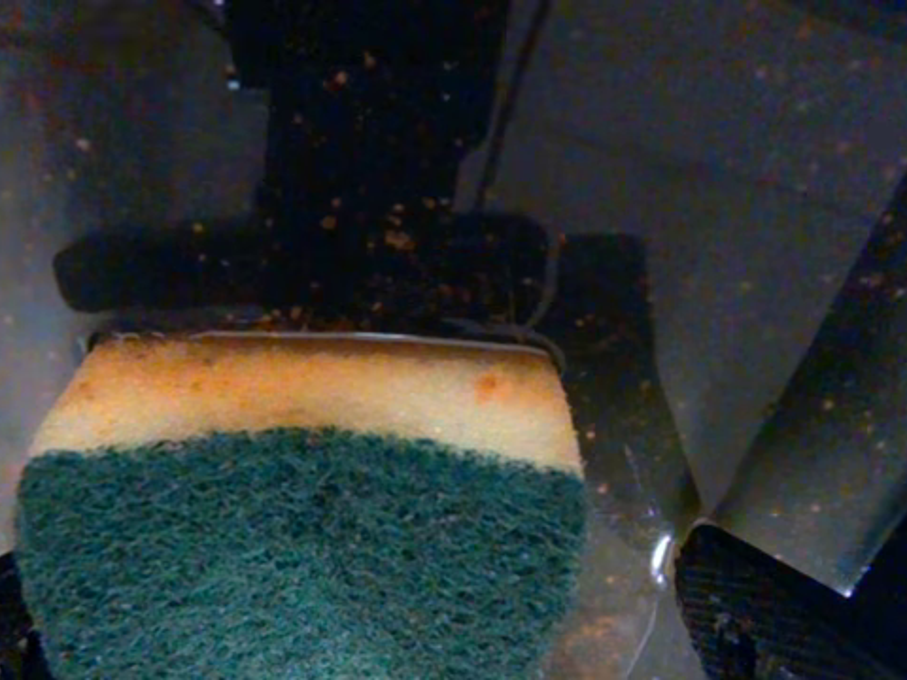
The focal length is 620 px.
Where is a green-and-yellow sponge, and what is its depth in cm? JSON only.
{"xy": [308, 510], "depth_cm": 6.2}
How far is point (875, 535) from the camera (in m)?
0.10
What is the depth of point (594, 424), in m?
0.09
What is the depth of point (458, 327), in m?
0.08
